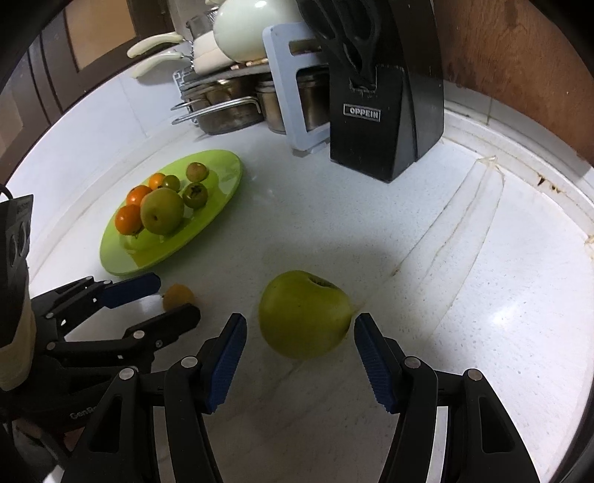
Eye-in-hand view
<question>How far is the surface at x=162, y=329 from the surface at x=479, y=358? (in cm)</question>
<answer>20.0 cm</answer>
<question>How far is the surface at x=447, y=351 from the surface at x=158, y=83? (in cm)</question>
<answer>68.4 cm</answer>
<question>How far is the surface at x=319, y=96 from the surface at x=346, y=68? (in cm)</question>
<answer>12.0 cm</answer>
<question>Depth of the surface at x=447, y=351 from the viewer? (in cm)</question>
<answer>11.5 cm from the camera.</answer>
